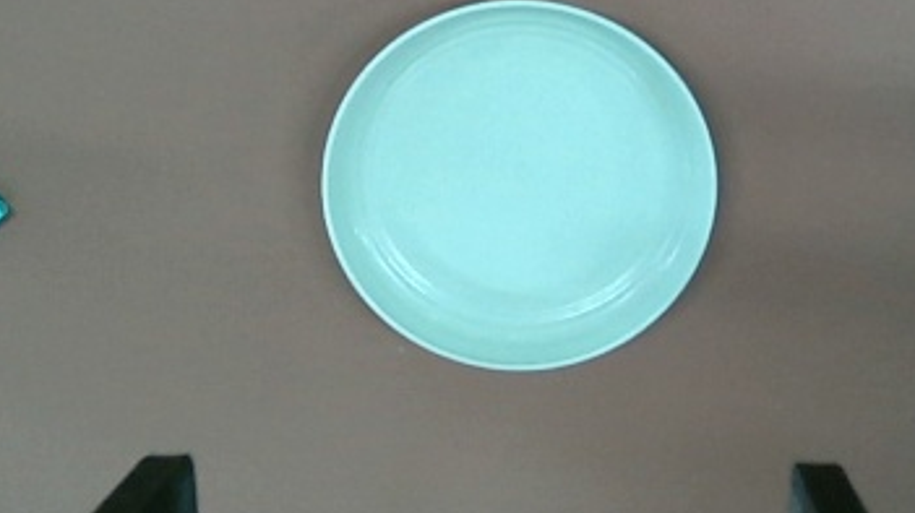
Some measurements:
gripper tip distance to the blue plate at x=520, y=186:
0.369 m
